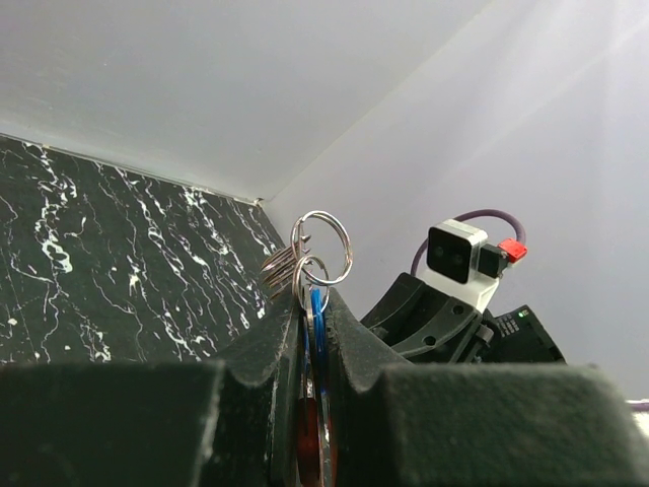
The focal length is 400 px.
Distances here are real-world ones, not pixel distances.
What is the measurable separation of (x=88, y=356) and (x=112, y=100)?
0.361 meters

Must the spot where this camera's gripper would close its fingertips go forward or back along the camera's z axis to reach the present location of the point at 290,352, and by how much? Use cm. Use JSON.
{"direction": "back", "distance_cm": 6.3}

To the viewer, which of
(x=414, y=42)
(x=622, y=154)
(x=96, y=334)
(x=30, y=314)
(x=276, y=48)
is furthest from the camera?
(x=414, y=42)

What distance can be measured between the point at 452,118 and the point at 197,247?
576 mm

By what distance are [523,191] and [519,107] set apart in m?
0.167

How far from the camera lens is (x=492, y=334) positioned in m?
0.283

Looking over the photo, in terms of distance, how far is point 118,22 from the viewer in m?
0.474

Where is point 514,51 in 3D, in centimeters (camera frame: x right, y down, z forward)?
(39.3, -38.7, 78.1)

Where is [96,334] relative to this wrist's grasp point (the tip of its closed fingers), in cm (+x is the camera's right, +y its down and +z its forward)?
(-21.7, 6.9, 24.2)

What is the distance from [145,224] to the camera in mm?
567

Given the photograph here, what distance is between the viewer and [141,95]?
56.9cm

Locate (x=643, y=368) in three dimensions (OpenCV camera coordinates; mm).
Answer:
(532, 200, 640)

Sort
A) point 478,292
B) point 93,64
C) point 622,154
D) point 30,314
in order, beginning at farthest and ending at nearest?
point 622,154 → point 93,64 → point 30,314 → point 478,292

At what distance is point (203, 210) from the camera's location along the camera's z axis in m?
0.727

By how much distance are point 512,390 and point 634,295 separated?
0.811 meters

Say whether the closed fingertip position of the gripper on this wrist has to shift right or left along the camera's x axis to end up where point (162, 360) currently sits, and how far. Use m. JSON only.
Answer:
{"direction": "left", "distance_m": 0.167}

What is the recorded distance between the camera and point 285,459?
2.64 inches

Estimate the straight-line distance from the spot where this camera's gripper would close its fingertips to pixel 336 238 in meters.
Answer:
0.768

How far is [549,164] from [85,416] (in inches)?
33.41

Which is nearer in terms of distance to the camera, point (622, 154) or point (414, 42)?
point (622, 154)

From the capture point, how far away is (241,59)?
617 mm

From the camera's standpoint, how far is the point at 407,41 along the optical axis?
79.3cm

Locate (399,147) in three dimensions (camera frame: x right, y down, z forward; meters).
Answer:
(0.180, -0.216, 0.870)

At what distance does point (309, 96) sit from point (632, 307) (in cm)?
68.0

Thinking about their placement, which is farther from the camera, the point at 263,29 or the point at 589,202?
the point at 589,202

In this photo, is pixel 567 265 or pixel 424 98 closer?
pixel 567 265

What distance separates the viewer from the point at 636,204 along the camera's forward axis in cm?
66.4
